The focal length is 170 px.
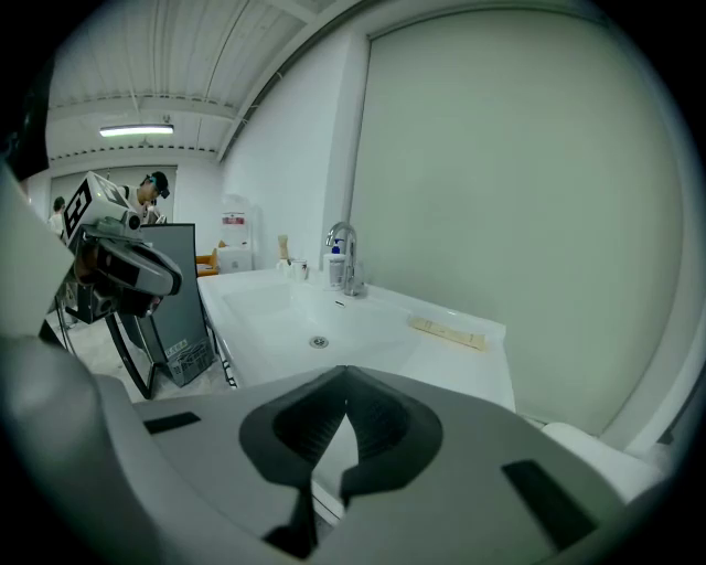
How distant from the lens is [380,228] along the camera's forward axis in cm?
73.2

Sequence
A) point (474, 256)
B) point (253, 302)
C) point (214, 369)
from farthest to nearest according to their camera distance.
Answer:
point (214, 369) → point (253, 302) → point (474, 256)

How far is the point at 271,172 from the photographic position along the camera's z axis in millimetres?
1026

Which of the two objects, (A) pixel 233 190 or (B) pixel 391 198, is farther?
(A) pixel 233 190

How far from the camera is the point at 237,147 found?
1639 millimetres

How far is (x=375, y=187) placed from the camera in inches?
28.01

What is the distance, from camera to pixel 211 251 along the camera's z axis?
254.8 centimetres

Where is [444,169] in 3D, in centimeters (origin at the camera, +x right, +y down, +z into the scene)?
(34.7, -43.1, 51.5)

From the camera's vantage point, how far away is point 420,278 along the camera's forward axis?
25.44 inches

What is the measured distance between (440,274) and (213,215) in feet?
11.907

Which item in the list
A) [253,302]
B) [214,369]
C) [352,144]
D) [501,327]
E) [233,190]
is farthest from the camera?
[233,190]

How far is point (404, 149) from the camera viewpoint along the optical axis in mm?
591

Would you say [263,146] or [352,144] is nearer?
[352,144]

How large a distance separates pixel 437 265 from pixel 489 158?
446 millimetres

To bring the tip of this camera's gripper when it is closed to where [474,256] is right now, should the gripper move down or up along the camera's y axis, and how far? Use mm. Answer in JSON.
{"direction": "up", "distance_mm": 145}

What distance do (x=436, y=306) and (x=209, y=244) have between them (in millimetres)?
3639

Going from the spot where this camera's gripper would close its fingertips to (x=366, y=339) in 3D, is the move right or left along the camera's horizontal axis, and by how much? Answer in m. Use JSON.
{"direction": "right", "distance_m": 0.053}

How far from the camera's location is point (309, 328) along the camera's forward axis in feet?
2.028

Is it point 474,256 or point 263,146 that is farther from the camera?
point 263,146

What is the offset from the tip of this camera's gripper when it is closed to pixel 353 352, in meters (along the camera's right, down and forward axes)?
(0.010, 0.167, 0.395)

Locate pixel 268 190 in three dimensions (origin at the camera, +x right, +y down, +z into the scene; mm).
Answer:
(-631, -695, 1082)

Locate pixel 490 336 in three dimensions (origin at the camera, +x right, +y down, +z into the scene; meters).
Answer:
(0.389, 0.151, 0.380)

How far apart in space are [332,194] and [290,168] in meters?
0.420

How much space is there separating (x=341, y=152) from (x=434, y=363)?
92.1 cm

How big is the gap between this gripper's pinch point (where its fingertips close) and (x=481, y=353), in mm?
408

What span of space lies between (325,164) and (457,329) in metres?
0.853

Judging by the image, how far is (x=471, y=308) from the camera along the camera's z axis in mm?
532
